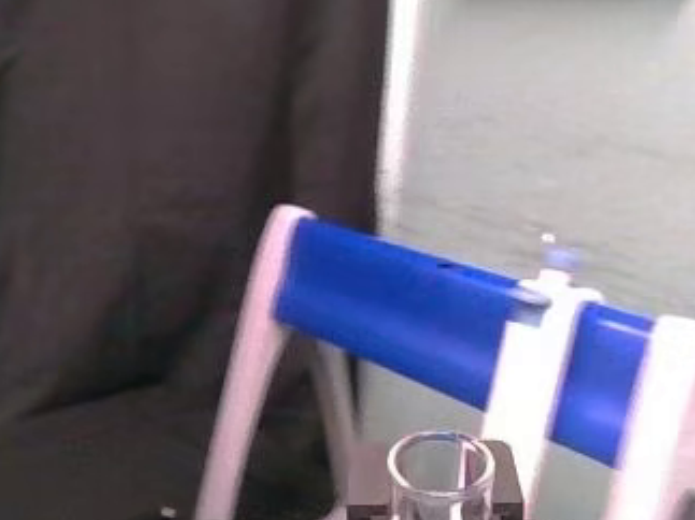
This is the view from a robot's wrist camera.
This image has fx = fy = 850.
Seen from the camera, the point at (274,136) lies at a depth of 92.0 cm.
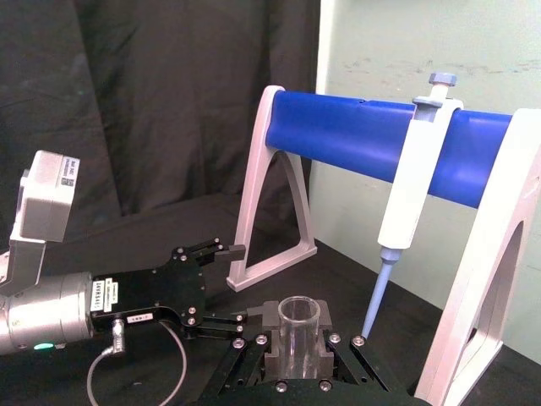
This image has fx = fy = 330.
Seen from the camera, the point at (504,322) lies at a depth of 34.7 cm.
